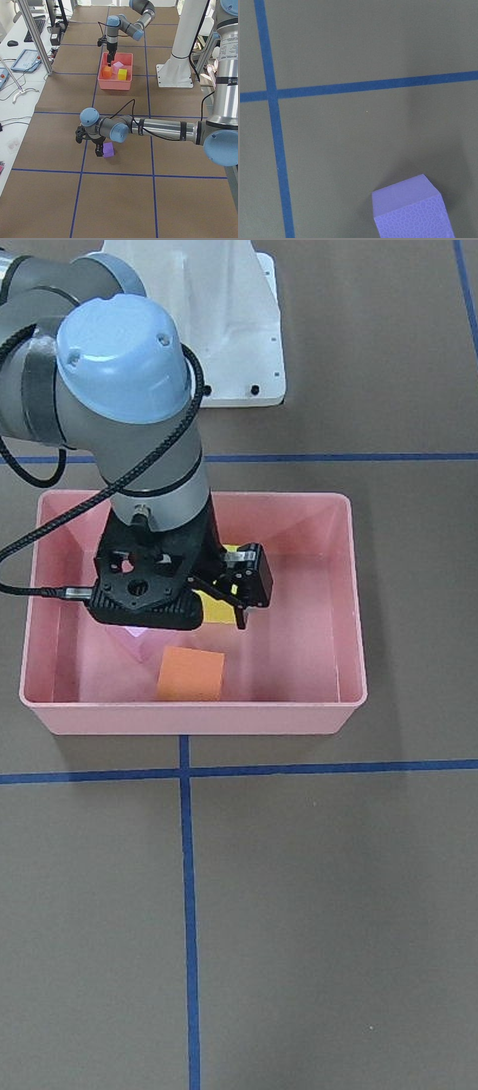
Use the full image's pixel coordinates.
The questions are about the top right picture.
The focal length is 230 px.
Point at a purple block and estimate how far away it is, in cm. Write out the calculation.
Position in the image: (413, 211)
Endpoints: (376, 225), (444, 204)
Size in pixels = sqrt((444 - 376)^2 + (225 - 204)^2) = 71 px
Physical size ≈ 6.1 cm
Depth = focal length * physical size / size in pixels = 230 * 6.1 / 71 = 19.8 cm
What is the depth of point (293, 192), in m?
0.251
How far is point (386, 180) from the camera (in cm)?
25.6
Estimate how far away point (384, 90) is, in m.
0.248
